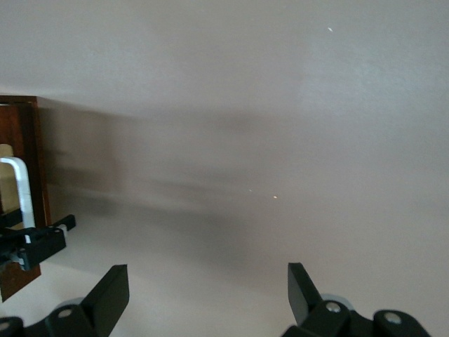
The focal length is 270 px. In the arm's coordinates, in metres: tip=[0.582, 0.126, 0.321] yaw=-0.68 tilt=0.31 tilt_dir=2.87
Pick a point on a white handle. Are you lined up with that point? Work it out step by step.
White handle: at (17, 164)
Going straight down, the gripper lands at: (271, 161)
Error right in the picture ≈ -0.361 m
Error up in the picture ≈ 0.010 m
Picture right, in the arm's axes = (cos(yaw), sin(yaw)) = (cos(-0.68), sin(-0.68)) = (0.778, -0.629)
Picture up, in the arm's axes = (-sin(yaw), cos(yaw)) = (0.629, 0.778)
Move = error right · picture right + error up · picture up = -0.361 · (0.778, -0.629) + 0.010 · (0.629, 0.778) = (-0.275, 0.235) m
New position = tip + move = (0.582, 0.126) + (-0.275, 0.235) = (0.307, 0.361) m
Distance to move = √((-0.275)² + 0.235²) = 0.362 m
Lined up (within 0.02 m)? 0.362 ≥ 0.02, so no
